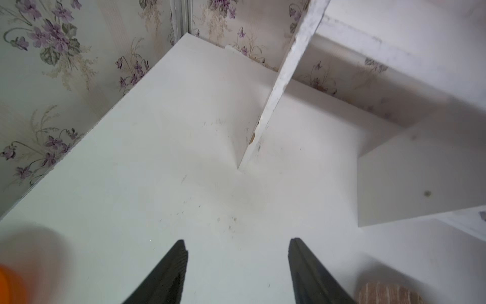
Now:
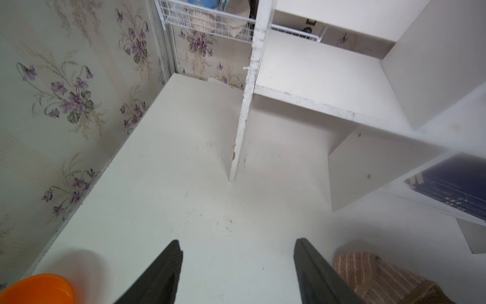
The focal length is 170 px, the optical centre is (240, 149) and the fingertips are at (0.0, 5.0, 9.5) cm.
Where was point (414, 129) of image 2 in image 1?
out of view
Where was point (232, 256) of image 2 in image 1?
[233, 265]
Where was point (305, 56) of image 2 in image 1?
[387, 4]
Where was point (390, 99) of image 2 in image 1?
out of view
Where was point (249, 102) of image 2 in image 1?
[302, 52]
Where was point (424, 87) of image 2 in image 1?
out of view
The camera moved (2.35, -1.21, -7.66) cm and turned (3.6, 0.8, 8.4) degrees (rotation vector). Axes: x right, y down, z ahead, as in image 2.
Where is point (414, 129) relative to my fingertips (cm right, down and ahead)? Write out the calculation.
Same point in image 1: out of view, so can't triangulate
Depth by eye ≈ 18.6 cm
Right of the camera = (x − centre x) × depth / focal length = (414 − 240) × 18.6 / 170 = 19.0 cm
Down from the camera = (y − centre y) × depth / focal length = (129 − 149) × 18.6 / 170 = -2.2 cm
From the fingertips = (right, down, depth) − fingertips = (19.0, -2.2, 18.6) − (0.0, 5.0, 9.5) = (19.0, -7.2, 9.1) cm
Between the fingers? no
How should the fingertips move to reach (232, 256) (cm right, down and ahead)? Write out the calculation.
Same point in image 1: (233, 265)
Lens distortion: small
Corrected for the turn = (233, 265) rotated by (-3.6, -0.8, -8.4) degrees = (249, 281)
Disparity in y = 281 − 256 = 25 px
Pixels from centre = 281 − 149 = 132 px
Depth = (focal length × move down − pixels from centre × move ahead) / disparity = (170 × (-1.21) − 132 × (-7.66)) / 25 = (-205.7 − (-1011.12)) / 25 = 805.42 / 25 = 32.2 cm
Right of the camera ≈ -1.4 cm
Down from the camera ≈ 18.9 cm
From the fingertips = (right, down, depth) − fingertips = (-1.4, 18.9, 32.2) − (0.0, 5.0, 9.5) = (-1.4, 13.9, 22.7) cm
Between the fingers? no
